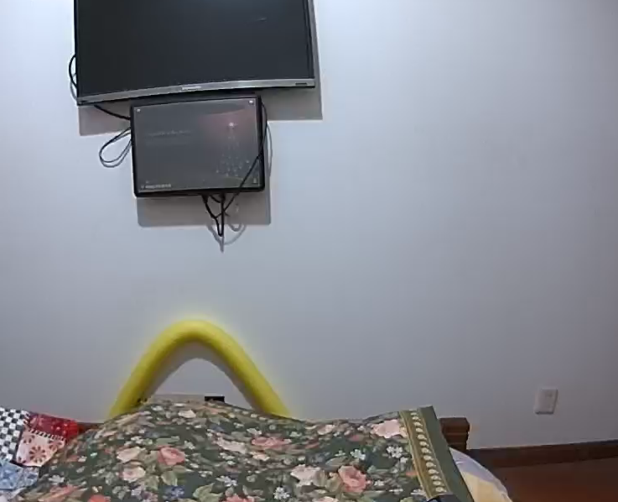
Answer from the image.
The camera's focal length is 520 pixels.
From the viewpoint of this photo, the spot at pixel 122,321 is 162.1 cm away.
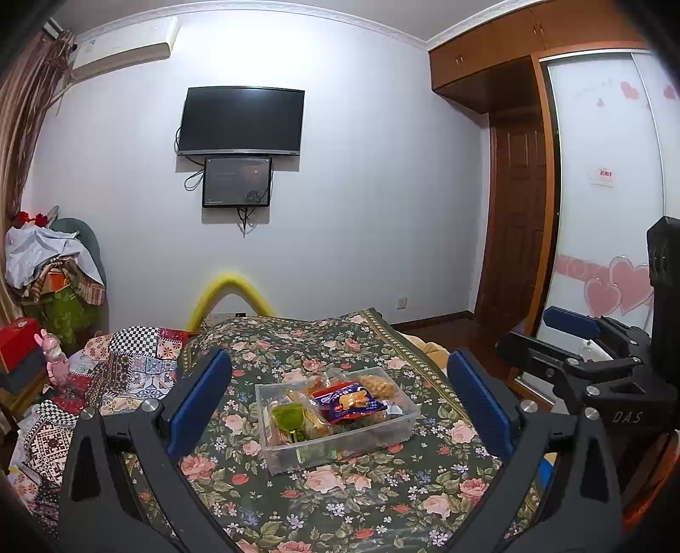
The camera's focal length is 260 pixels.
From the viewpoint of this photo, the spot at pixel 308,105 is 141.3 cm away.
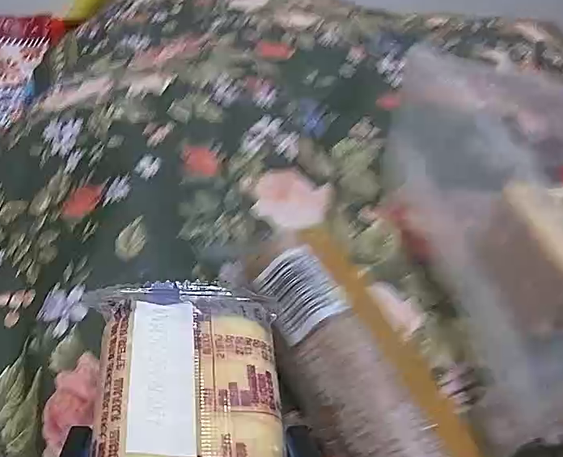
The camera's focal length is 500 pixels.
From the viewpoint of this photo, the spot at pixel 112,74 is 32.5 cm away.
